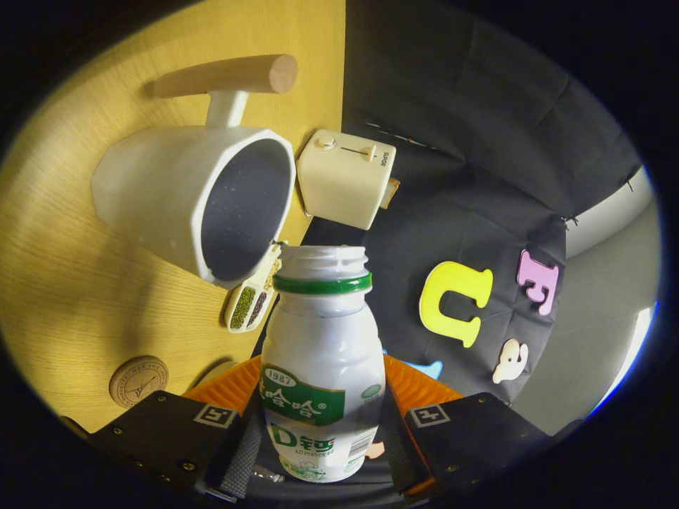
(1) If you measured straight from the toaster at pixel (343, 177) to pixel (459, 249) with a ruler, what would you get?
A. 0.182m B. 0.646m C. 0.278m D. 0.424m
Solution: B
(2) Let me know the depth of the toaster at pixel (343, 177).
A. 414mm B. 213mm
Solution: A
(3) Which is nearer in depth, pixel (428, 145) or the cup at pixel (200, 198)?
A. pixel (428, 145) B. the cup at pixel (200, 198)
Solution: B
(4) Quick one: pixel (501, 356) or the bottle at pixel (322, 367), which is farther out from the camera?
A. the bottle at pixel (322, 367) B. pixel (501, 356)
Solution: B
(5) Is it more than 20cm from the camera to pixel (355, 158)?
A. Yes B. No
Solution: A
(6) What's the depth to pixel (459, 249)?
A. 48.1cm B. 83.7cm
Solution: B
